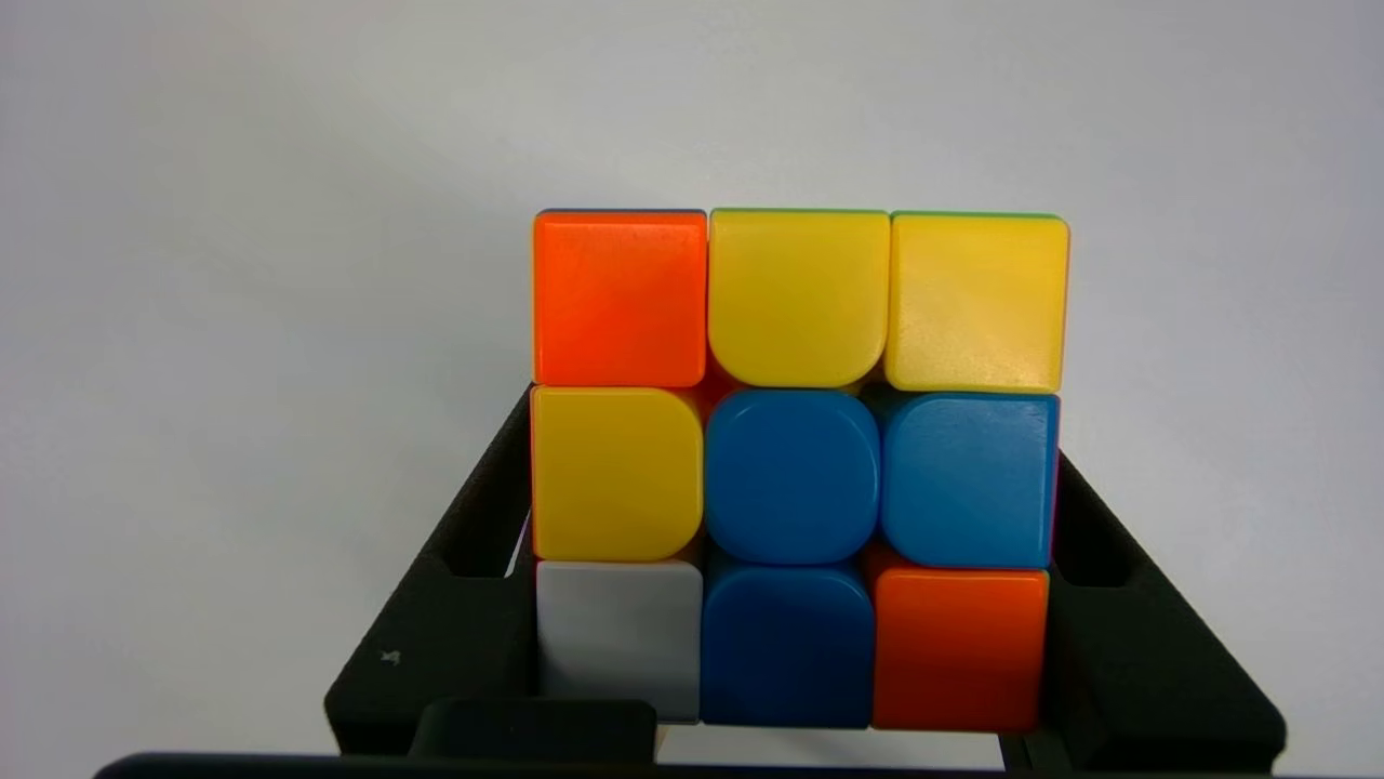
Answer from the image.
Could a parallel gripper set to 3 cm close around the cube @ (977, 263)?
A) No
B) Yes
B
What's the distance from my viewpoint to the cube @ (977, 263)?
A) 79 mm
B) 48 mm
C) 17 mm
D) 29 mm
A
